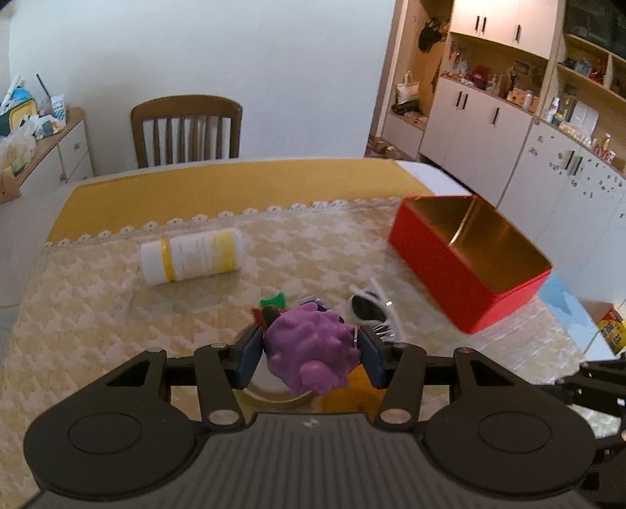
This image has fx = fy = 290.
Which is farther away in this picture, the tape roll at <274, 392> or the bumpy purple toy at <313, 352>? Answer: The tape roll.
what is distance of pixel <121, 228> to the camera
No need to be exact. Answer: 0.34 metres.
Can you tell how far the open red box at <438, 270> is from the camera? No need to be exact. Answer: 0.31 metres.
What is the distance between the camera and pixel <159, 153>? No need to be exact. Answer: 1.00 metres.
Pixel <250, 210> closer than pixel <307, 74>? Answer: Yes.
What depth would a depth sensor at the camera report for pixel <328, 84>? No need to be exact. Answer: 1.11 metres.
